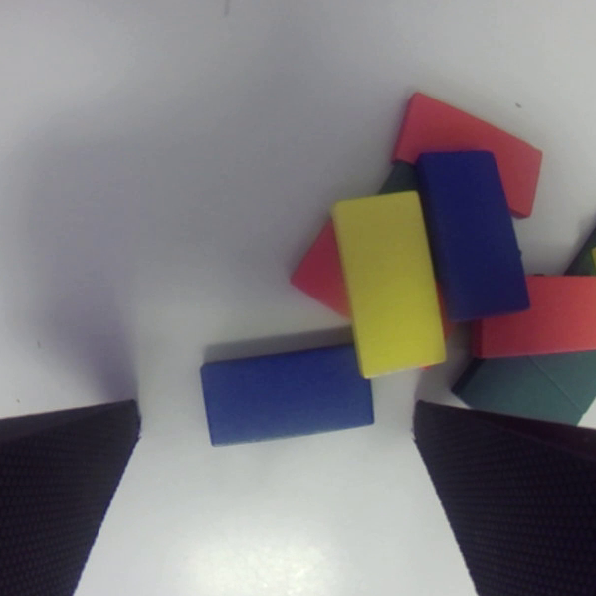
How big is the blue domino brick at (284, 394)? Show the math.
True size ≈ 4.1 cm
Opposite edges: (205, 405), (370, 384)
Size in the image = sqrt((370 - 205)^2 + (405 - 384)^2) = 166 px
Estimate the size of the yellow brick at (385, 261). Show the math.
True size ≈ 4.2 cm
Opposite edges: (374, 196), (405, 369)
Size in the image = sqrt((405 - 374)^2 + (369 - 196)^2) = 176 px
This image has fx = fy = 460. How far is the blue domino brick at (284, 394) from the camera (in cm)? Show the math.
Depth = focal length * true size / size in the image = 460 * 4.1 / 166 = 11.4 cm
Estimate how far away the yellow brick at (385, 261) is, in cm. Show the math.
Depth = focal length * true size / size in the image = 460 * 4.2 / 176 = 11.0 cm
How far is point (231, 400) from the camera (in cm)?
11.0
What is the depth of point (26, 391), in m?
0.115
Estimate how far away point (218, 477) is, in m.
0.117
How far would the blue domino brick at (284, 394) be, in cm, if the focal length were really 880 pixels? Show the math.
Depth = focal length * true size / size in the image = 880 * 4.1 / 166 = 21.7 cm
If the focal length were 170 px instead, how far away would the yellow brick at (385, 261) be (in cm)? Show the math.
Depth = focal length * true size / size in the image = 170 * 4.2 / 176 = 4.1 cm
